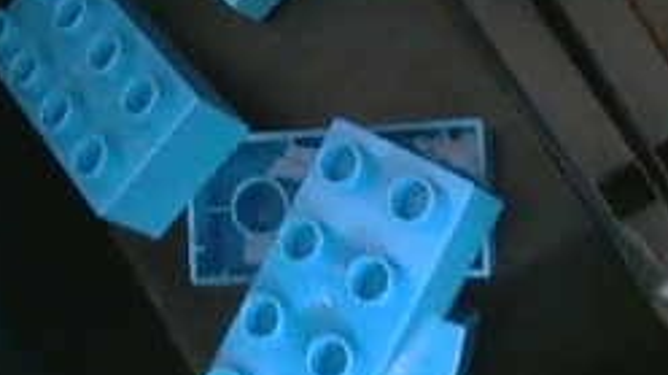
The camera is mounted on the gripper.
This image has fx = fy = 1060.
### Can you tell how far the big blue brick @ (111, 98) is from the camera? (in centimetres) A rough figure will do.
22 cm.

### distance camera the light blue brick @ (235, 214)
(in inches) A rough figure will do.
The camera is 9 in from the light blue brick @ (235, 214).

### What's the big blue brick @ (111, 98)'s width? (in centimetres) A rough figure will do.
Best guess: 3 cm.

